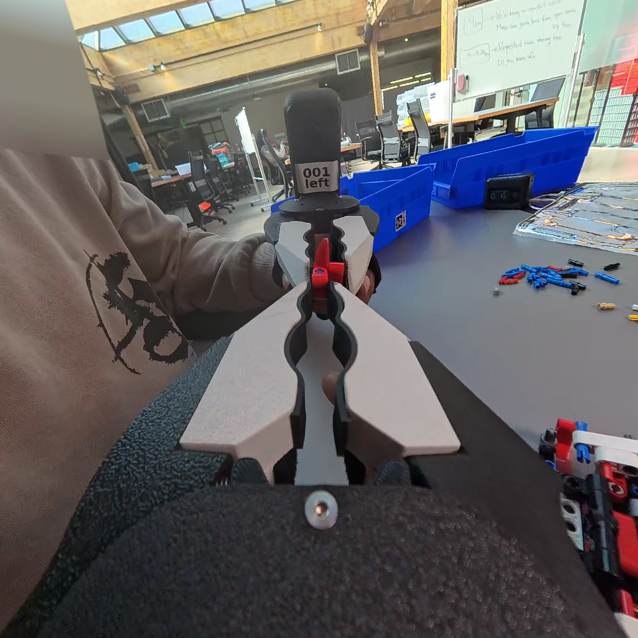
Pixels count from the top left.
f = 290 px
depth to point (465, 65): 228.4 centimetres
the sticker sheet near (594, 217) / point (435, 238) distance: 21.5 centimetres
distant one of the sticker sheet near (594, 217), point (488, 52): Point (488, 52)
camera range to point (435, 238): 50.5 centimetres
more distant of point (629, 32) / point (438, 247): Point (629, 32)
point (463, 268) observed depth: 39.2 centimetres
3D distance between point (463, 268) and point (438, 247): 9.0 centimetres
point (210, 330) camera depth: 36.4 centimetres
